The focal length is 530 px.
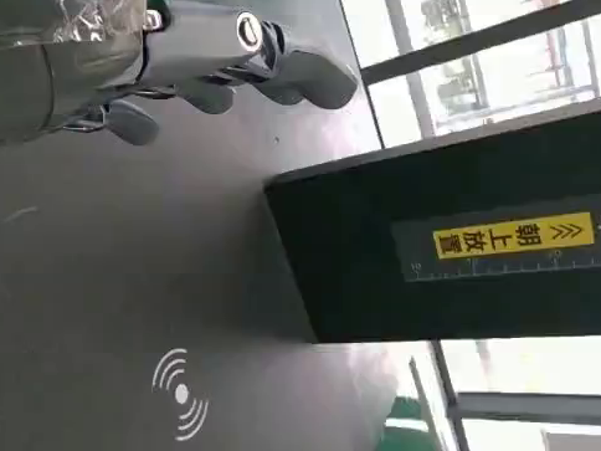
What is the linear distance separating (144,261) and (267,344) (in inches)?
5.66

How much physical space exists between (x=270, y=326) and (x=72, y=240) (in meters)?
0.20

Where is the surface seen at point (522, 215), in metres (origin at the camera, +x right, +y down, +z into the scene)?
(0.136, -0.006, 0.355)

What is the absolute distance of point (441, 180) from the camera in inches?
14.42

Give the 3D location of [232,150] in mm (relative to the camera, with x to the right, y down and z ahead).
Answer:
(-52, -56, 396)

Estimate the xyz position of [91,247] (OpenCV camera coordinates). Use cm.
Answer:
(-10.4, 1.1, 25.2)

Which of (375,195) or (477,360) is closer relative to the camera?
(375,195)

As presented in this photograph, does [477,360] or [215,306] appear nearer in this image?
[215,306]

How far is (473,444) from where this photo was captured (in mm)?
2857

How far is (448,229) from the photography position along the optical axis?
37.6 cm

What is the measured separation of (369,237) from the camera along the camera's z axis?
401mm

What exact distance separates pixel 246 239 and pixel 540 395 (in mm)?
2659

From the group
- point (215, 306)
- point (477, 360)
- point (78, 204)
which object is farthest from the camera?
point (477, 360)

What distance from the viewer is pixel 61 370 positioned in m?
0.23

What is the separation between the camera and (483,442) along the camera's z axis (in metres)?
2.83

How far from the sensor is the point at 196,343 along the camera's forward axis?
0.32 metres

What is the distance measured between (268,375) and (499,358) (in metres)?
2.59

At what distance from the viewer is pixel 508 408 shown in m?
2.67

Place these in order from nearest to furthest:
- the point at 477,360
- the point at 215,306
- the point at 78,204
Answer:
the point at 78,204 → the point at 215,306 → the point at 477,360

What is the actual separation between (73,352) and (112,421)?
0.139 feet

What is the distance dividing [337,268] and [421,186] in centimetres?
9.4

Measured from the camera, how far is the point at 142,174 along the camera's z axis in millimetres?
297
